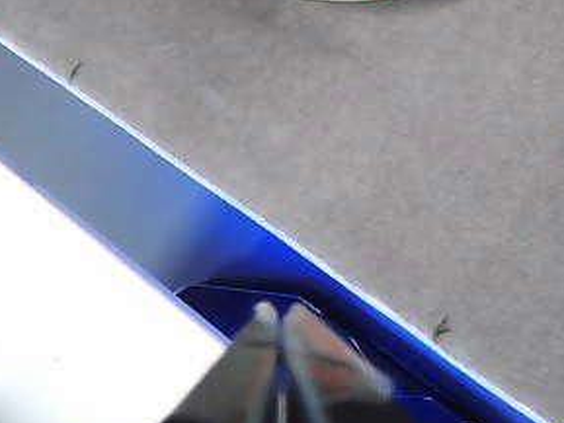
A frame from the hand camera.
Ranking pixel (141, 12) and pixel (438, 162) by depth, the farther comes out as pixel (141, 12).
Along the camera's viewing axis, pixel (479, 334) is 13.9 inches out.
Pixel (537, 384) and pixel (239, 178) differ in depth, and the closer of them is pixel (537, 384).
